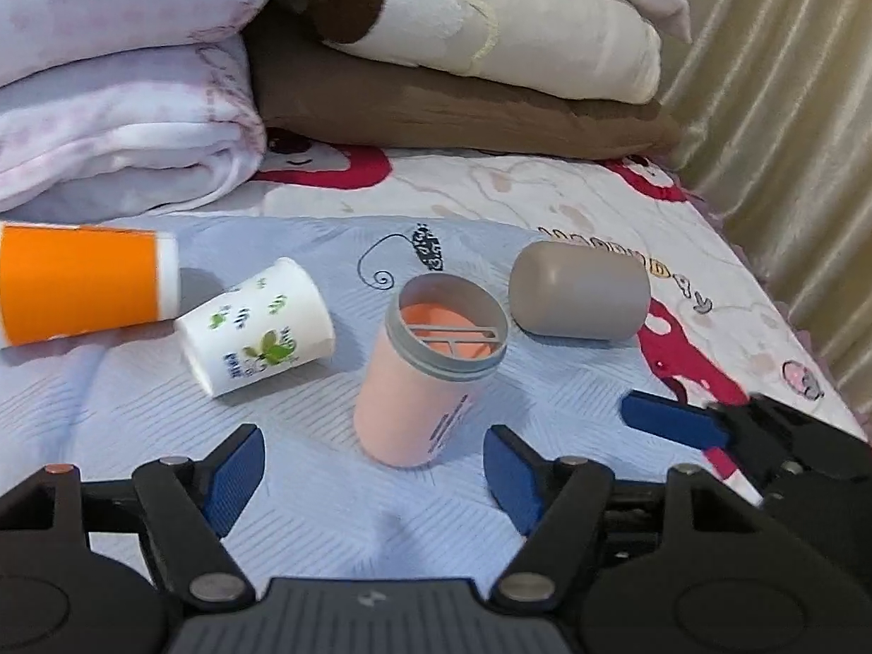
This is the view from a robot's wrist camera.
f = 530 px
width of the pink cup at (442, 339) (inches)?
2.2
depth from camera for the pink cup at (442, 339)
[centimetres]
24.9
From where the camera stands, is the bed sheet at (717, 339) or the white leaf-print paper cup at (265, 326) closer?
white leaf-print paper cup
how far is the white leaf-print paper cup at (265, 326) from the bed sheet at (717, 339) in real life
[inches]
20.4
